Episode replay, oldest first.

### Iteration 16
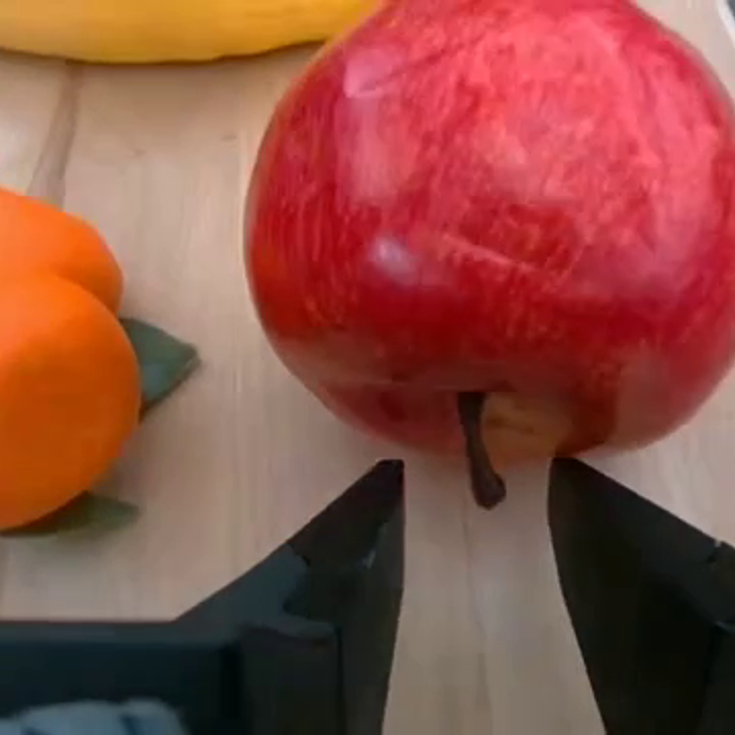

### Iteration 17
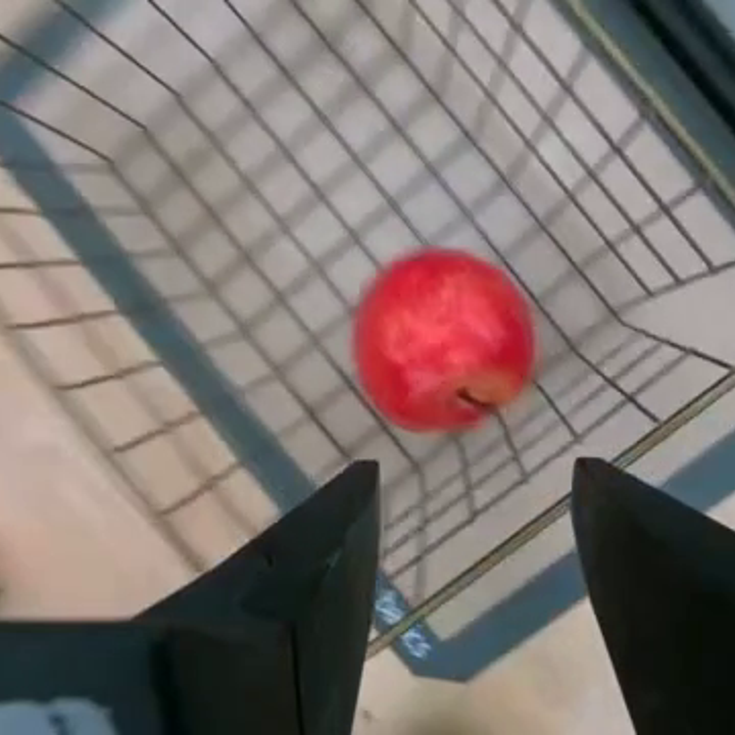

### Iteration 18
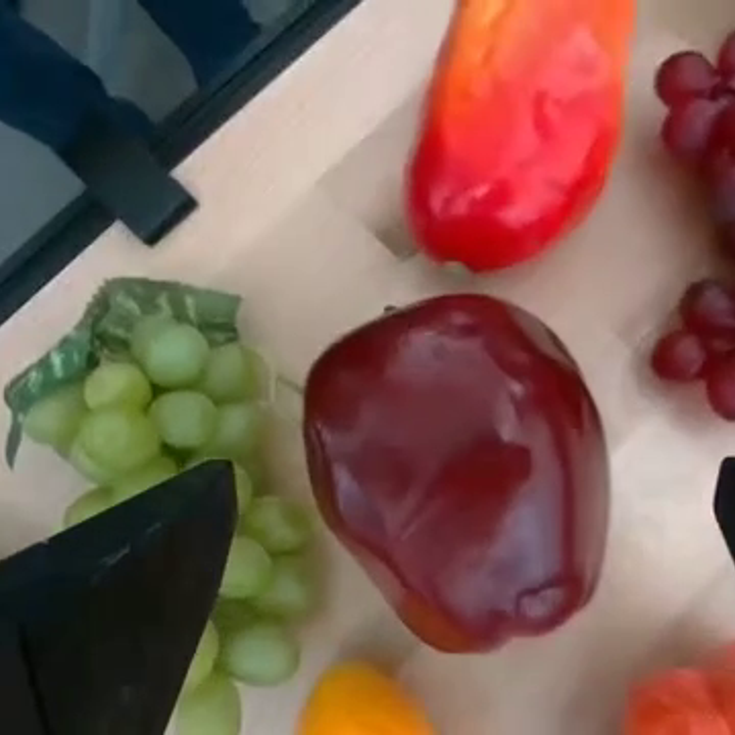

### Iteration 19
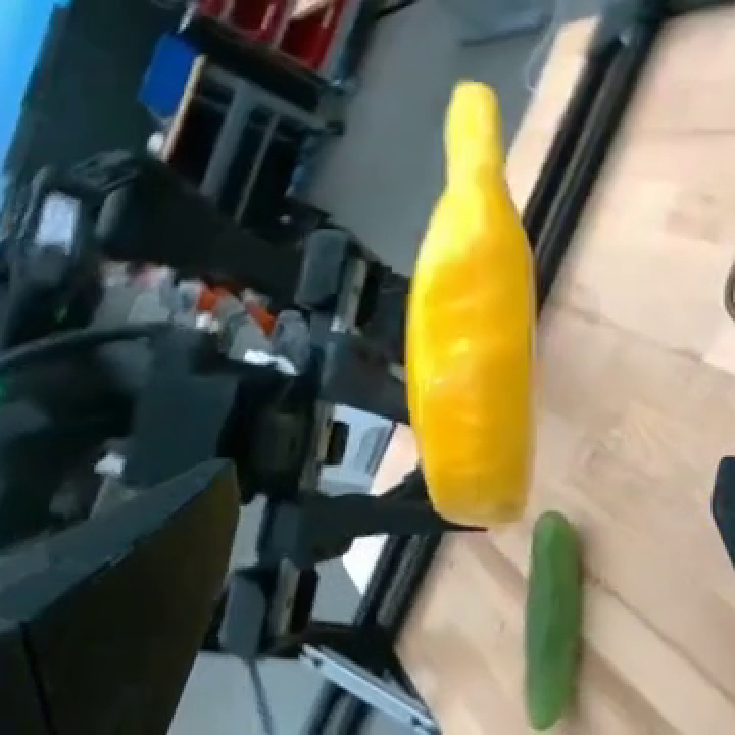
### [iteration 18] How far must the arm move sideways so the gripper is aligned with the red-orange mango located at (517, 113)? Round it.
right: 0.02m

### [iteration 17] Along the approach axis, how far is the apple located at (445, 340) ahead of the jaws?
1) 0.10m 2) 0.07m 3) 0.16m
3) 0.16m

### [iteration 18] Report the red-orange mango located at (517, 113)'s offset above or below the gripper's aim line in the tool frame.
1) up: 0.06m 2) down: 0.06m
1) up: 0.06m

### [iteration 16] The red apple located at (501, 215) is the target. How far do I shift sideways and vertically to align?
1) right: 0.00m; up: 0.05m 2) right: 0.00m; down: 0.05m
1) right: 0.00m; up: 0.05m

